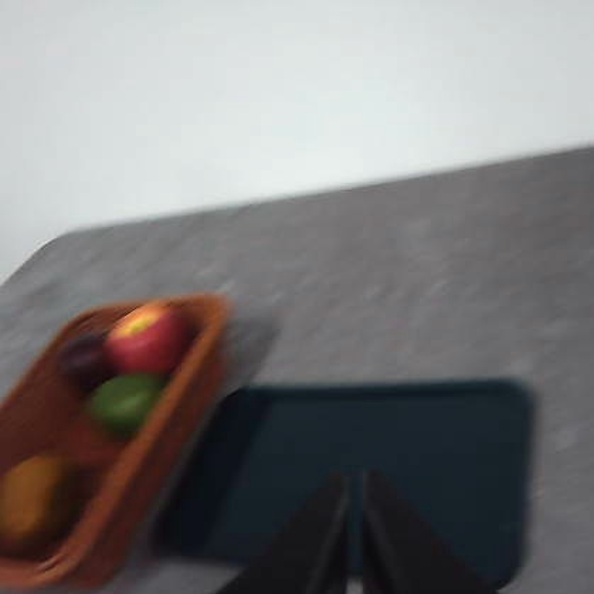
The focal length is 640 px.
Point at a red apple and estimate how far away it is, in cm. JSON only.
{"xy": [149, 340], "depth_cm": 54.5}
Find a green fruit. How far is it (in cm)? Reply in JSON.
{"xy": [121, 404], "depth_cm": 51.7}
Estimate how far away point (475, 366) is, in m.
0.50
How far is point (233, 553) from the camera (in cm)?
43.7
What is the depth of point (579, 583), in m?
0.35
